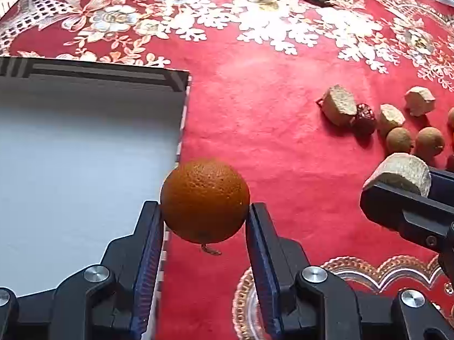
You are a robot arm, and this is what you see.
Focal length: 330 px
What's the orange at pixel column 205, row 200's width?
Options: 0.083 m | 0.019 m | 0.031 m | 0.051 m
0.031 m
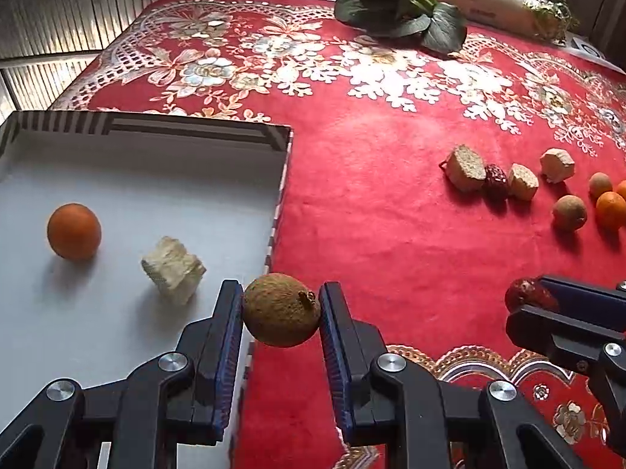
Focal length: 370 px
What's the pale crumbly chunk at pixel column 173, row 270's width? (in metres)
0.028 m
